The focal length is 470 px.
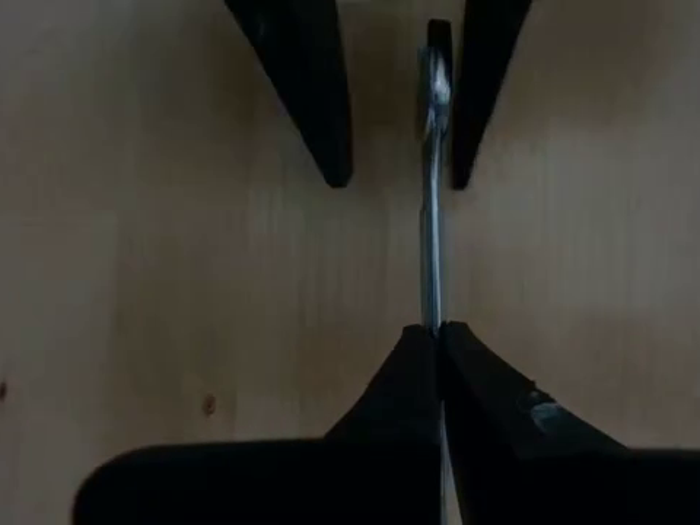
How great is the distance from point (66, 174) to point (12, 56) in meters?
0.044

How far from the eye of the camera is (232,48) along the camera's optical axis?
0.482ft

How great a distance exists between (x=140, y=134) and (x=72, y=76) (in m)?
0.031

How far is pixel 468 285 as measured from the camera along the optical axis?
0.423 feet

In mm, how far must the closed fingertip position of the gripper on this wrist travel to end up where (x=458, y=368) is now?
26

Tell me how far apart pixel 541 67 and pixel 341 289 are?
8.4 centimetres

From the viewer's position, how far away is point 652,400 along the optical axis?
0.117m

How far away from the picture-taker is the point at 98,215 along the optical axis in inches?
6.10

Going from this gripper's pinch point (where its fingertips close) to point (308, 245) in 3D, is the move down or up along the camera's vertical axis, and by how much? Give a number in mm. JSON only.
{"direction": "up", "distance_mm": 25}

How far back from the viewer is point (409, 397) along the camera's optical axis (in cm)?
7.0

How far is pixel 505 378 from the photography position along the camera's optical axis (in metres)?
0.075

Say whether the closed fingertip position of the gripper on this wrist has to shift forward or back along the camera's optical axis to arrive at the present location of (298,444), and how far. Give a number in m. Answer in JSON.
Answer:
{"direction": "back", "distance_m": 0.071}

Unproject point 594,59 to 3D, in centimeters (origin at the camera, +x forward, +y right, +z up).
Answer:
(12.3, 6.7, 5.6)

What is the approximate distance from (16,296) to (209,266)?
6.6 cm

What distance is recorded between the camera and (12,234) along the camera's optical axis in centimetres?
16.2

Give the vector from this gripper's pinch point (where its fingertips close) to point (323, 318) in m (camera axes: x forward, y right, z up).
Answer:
(0.030, -0.029, 0.004)

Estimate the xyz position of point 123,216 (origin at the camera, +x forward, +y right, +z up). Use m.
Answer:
(0.153, -0.070, 0.014)

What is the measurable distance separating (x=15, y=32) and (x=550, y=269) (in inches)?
7.24

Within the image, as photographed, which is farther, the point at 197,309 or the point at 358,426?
the point at 197,309

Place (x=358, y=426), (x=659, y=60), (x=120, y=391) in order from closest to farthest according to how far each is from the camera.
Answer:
(x=358, y=426) → (x=659, y=60) → (x=120, y=391)

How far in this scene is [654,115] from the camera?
119mm

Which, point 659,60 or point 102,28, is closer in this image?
point 659,60

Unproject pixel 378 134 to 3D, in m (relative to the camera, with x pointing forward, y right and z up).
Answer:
(0.136, 0.008, 0.037)

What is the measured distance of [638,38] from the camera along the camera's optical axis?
0.121 metres

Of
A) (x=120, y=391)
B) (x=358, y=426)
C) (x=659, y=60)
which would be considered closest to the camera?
(x=358, y=426)

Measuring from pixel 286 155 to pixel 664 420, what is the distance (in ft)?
0.420

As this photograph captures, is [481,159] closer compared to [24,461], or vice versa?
[481,159]
